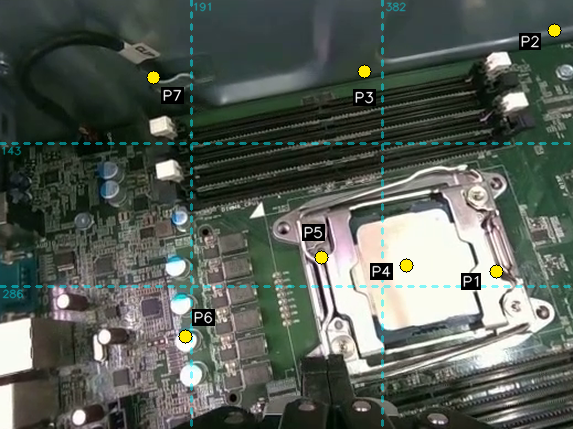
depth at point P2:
200 mm
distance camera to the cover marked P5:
177 mm
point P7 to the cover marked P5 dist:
99 mm
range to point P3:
199 mm
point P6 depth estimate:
165 mm
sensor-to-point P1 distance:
172 mm
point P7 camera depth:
175 mm
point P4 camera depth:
171 mm
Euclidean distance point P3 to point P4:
91 mm
